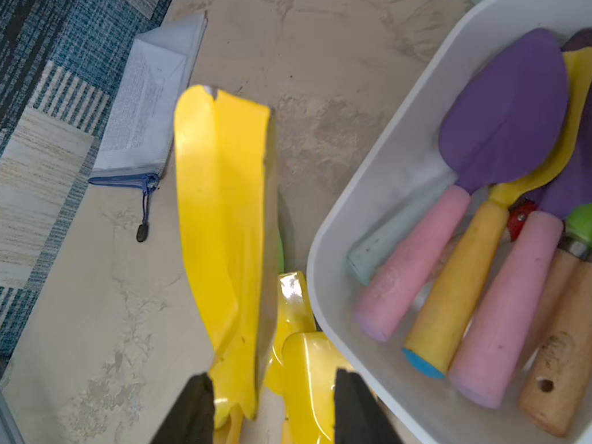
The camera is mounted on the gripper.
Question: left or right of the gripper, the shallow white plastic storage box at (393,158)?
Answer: Right

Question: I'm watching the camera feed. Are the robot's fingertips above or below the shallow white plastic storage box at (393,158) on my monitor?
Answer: Below

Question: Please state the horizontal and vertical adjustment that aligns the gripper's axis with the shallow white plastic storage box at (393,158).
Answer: 0.086 m right, 0.024 m down

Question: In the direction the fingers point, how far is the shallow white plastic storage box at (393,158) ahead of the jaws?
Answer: 0.190 m

